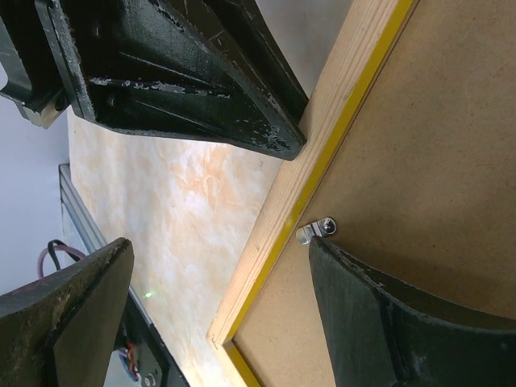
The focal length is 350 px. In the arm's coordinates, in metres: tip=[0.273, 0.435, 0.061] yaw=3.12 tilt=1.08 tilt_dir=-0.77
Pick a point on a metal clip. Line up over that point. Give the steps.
Metal clip: pixel (324, 227)
Going straight down, the gripper lands at: (266, 232)
Gap right in the image ~ 0.028 m
Gap up in the image ~ 0.009 m
Image right, in the arm's axes = (cos(yaw), sin(yaw)) = (cos(3.12), sin(3.12)) = (-1.000, 0.022)
Image up, in the arm's axes = (-sin(yaw), cos(yaw)) = (-0.022, -1.000)
Move = gap right * image right + gap up * image up = 0.028 * (-1.000, 0.022) + 0.009 * (-0.022, -1.000) = (-0.028, -0.008) m
Goal = tip + move = (0.273, 0.435) + (-0.028, -0.008) = (0.245, 0.427) m
Distance to move = sqrt((-0.028)**2 + (-0.008)**2) = 0.029 m
Lined up already (within 0.02 m)? 0.029 >= 0.02, so no
